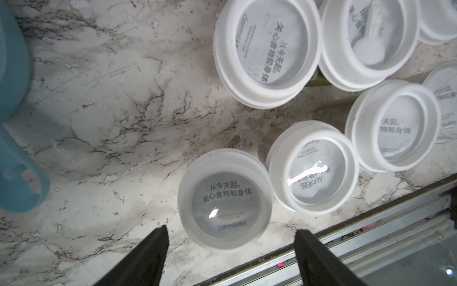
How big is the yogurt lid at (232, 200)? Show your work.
Actual size ≈ 5.9 cm
Edges: (178, 200), (272, 200)
Apparent size = 272 − 178 = 94 px
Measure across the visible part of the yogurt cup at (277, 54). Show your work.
Actual size ≈ 6.5 cm
Edges: (214, 54), (320, 54)
Apparent size = 320 − 214 = 106 px
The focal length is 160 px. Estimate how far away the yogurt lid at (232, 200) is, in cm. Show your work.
Depth = focal length × actual size / apparent size = 160 × 5.9 / 94 = 10.0 cm
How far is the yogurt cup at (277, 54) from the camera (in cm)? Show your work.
Depth = focal length × actual size / apparent size = 160 × 6.5 / 106 = 9.8 cm
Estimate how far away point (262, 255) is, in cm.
21.6
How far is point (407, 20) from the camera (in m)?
0.109
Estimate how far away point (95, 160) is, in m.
0.163
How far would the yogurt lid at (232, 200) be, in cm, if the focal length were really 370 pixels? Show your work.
Depth = focal length × actual size / apparent size = 370 × 5.9 / 94 = 23.2 cm
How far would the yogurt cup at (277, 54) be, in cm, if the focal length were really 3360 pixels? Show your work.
Depth = focal length × actual size / apparent size = 3360 × 6.5 / 106 = 206.0 cm
